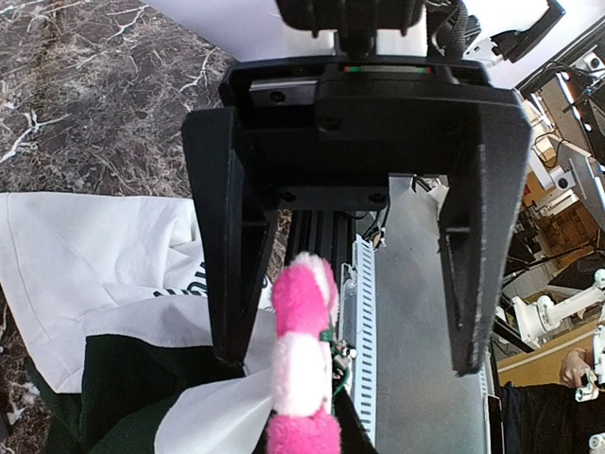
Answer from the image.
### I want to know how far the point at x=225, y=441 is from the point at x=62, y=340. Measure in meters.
About 0.154m

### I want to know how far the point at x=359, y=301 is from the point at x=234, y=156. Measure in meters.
About 0.377m

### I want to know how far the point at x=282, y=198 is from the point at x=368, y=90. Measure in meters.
About 0.067m

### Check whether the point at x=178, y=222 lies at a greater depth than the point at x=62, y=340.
Yes

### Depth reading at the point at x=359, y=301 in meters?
About 0.438m

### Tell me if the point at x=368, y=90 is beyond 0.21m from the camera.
No

